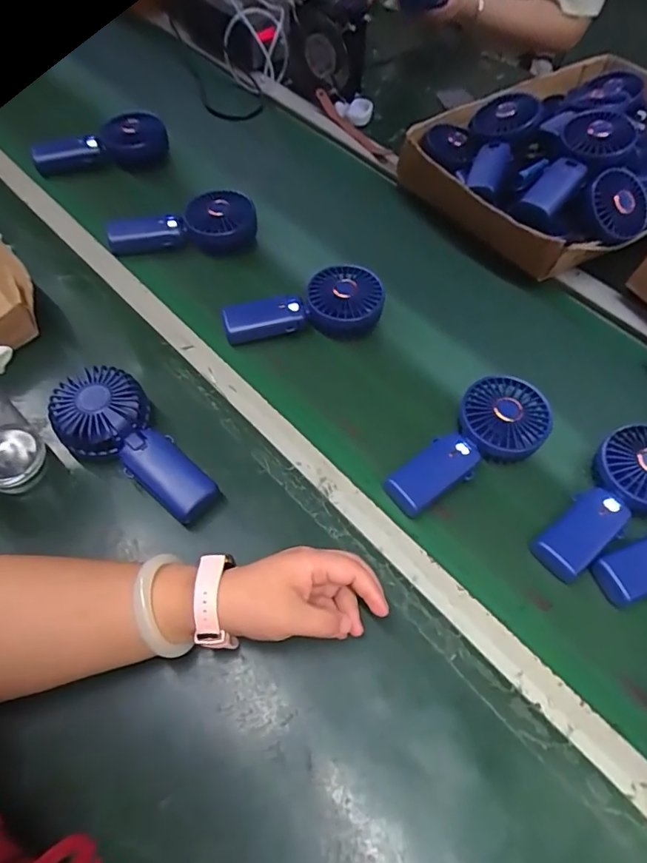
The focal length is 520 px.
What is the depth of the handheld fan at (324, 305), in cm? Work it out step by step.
Opposite edges: (221, 311), (384, 302)
Actual size ≈ 18.5 cm
Size in the image = √((384 - 221)² + (311 - 302)²) = 163 px
Distance from the camera = focal length · actual size / size in the image = 520 · 18.5 / 163 = 59.0 cm
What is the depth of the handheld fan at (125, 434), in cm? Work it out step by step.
Opposite edges: (75, 376), (190, 527)
Actual size ≈ 17.3 cm
Size in the image = √((190 - 75)² + (527 - 376)²) = 190 px
Distance from the camera = focal length · actual size / size in the image = 520 · 17.3 / 190 = 47.3 cm
